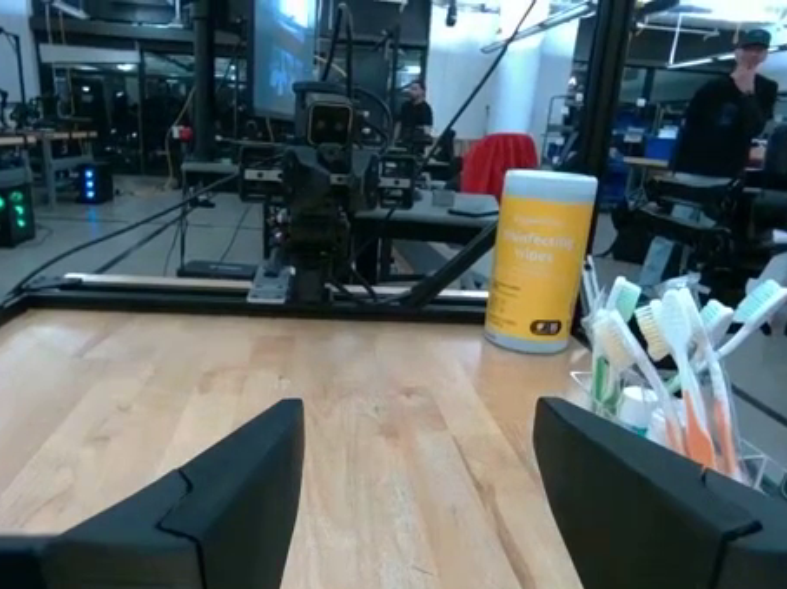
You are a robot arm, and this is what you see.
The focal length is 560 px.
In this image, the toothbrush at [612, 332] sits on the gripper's right.
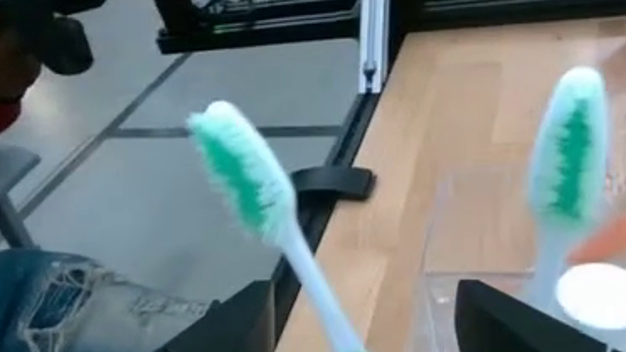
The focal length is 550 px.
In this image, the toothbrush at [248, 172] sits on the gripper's left.
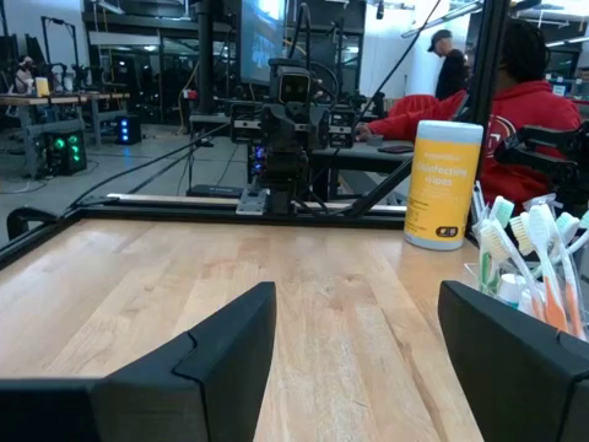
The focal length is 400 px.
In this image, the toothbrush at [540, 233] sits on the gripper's right.
